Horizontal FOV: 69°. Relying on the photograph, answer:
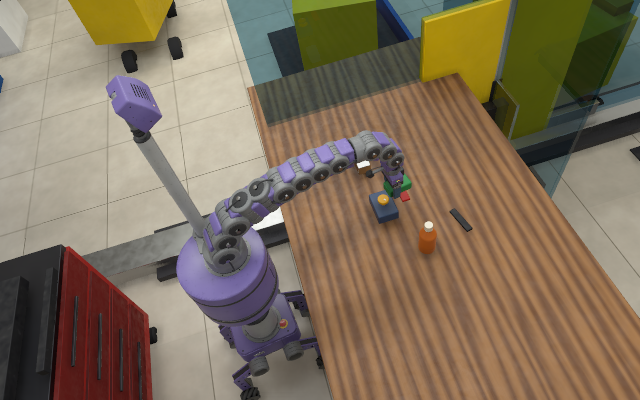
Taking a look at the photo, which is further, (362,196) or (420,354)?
(362,196)

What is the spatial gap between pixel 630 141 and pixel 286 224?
8.128ft

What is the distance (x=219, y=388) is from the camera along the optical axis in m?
2.51

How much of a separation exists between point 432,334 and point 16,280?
1605mm

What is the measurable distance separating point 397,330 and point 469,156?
0.89 m

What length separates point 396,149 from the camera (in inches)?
63.92

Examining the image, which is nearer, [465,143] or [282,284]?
[465,143]

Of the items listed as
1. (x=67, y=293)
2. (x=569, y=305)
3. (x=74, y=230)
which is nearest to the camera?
(x=569, y=305)

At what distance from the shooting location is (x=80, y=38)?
477.2cm

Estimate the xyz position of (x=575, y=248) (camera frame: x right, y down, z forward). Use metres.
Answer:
(0.989, 0.188, 1.796)

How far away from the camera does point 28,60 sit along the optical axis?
4668mm

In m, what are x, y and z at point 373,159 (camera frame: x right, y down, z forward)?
(0.186, -0.141, 1.612)

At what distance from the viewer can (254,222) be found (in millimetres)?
1601

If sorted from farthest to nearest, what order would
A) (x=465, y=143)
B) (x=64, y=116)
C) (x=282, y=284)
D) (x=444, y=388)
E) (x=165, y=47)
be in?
(x=165, y=47) > (x=64, y=116) > (x=282, y=284) > (x=465, y=143) > (x=444, y=388)

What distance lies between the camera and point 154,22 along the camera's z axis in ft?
13.64

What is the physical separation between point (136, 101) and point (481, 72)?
1.92 metres

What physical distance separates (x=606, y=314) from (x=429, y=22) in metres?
1.43

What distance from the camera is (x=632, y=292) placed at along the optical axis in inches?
98.33

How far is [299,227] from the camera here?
203.1 cm

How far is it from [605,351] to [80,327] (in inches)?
77.79

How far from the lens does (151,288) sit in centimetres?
293.0

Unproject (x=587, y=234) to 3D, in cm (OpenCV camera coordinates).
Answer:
(157.3, 20.3, 272.9)
